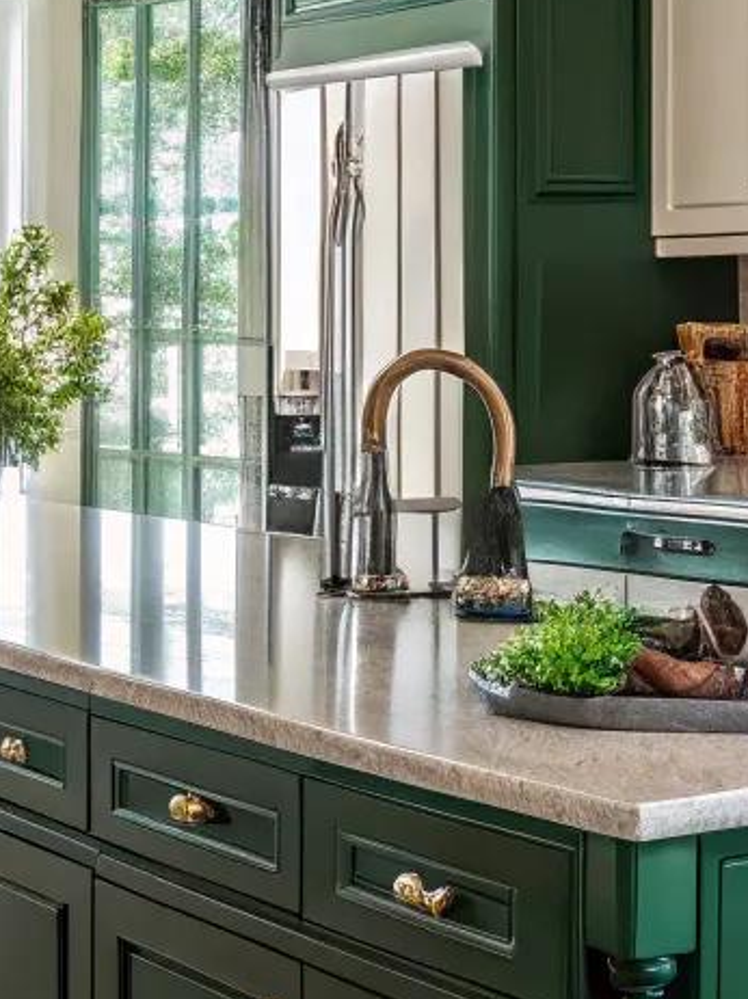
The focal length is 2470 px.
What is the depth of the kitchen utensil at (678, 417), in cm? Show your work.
Edges: (674, 347), (674, 471)
Physical size ≈ 28.1 cm
Apparent size = 471 − 347 = 124 px
Distance = focal length × physical size ÷ apparent size = 2470 × 28.1 ÷ 124 = 559.7 cm
